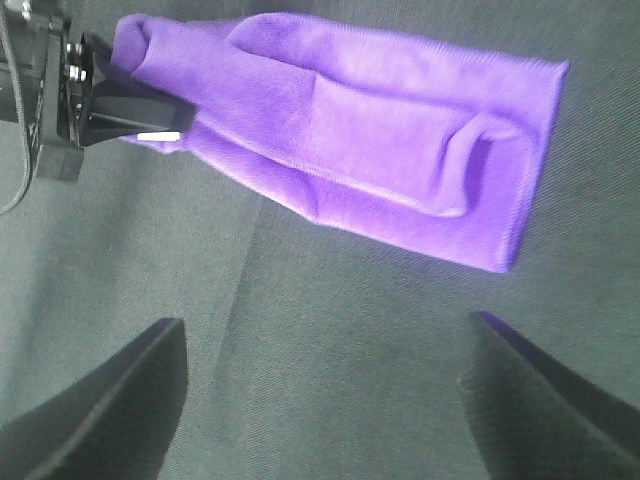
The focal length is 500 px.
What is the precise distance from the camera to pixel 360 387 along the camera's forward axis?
0.378 metres

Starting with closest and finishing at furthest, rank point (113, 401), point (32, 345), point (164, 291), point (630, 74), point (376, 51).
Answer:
point (113, 401), point (630, 74), point (376, 51), point (164, 291), point (32, 345)

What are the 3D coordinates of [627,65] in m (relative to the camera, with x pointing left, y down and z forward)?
(-0.189, -0.097, 0.311)

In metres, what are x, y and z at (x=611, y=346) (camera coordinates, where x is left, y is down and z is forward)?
(-0.180, 0.077, 0.313)

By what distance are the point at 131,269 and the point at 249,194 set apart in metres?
0.146

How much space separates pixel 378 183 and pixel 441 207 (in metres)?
0.049

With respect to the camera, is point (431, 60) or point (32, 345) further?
point (32, 345)

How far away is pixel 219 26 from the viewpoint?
1.409ft

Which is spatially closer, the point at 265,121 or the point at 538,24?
the point at 538,24

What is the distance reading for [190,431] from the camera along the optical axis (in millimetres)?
441

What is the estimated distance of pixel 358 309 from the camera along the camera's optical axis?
1.245 ft

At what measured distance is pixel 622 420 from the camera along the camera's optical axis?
0.241 ft

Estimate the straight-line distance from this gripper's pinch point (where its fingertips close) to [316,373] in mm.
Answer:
286

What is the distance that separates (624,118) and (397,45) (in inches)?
6.12

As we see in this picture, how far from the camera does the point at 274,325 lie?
1.338ft

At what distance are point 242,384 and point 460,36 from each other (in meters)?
0.318

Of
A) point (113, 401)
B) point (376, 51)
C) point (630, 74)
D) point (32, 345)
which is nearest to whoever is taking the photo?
point (113, 401)

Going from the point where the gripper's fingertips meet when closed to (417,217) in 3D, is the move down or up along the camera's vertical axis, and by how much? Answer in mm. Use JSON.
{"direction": "up", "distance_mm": 35}

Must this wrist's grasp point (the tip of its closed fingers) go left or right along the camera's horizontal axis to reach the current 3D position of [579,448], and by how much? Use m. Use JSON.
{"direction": "right", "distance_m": 0.036}

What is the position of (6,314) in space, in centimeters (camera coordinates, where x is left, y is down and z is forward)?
(33.7, 9.9, 54.3)

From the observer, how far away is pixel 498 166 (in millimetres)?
332

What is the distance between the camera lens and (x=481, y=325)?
10.7cm

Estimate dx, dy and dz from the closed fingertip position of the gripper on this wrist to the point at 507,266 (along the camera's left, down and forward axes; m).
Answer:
(-0.123, -0.002, 0.210)

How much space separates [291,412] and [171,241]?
0.182 meters

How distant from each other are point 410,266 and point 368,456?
5.73 inches

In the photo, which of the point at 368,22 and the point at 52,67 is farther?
the point at 368,22

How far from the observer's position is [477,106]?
342mm
